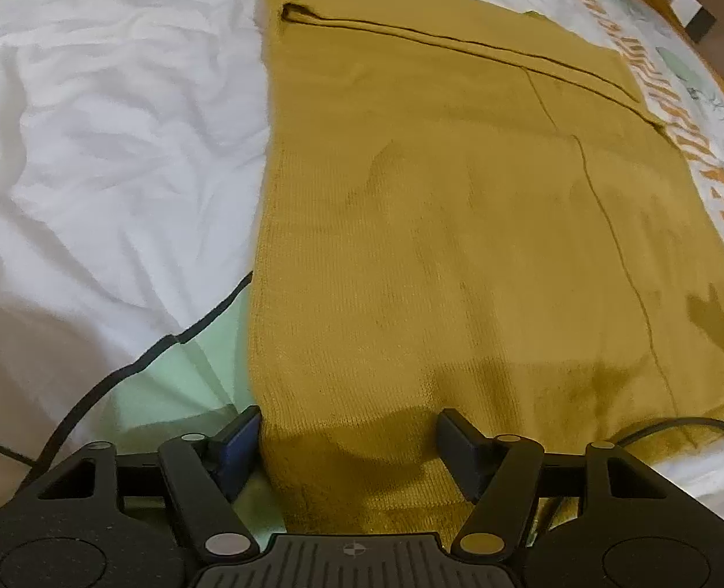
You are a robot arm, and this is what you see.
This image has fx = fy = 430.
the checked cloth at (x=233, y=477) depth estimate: not in frame
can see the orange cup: no
measured depth of the mustard-yellow knitted garment at (x=445, y=211): 203 mm
